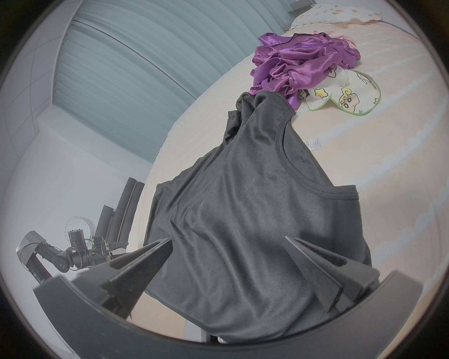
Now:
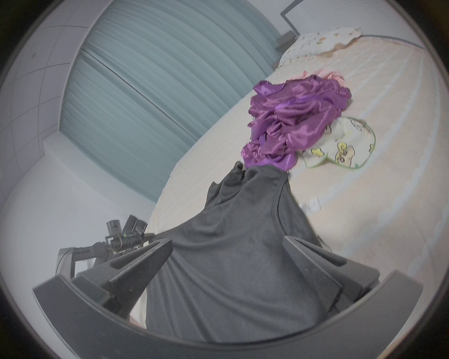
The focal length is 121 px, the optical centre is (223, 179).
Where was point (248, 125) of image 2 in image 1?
[251, 72]
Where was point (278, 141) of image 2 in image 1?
[281, 79]
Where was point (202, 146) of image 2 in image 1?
[202, 103]
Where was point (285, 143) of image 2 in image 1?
[288, 81]
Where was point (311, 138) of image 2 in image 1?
[315, 75]
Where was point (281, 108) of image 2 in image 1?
[286, 51]
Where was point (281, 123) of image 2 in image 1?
[285, 64]
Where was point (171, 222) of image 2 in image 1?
[167, 175]
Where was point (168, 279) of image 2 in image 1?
[162, 228]
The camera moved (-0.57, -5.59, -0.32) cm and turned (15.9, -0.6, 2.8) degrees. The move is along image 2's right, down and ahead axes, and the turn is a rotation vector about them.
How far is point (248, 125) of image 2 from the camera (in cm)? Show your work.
Match in image 1: (251, 72)
Lens distortion: too large to triangulate
Depth ≈ 35.0 cm
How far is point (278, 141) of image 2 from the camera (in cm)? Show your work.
Match in image 1: (281, 79)
Lens distortion: too large to triangulate
Depth ≈ 19.9 cm
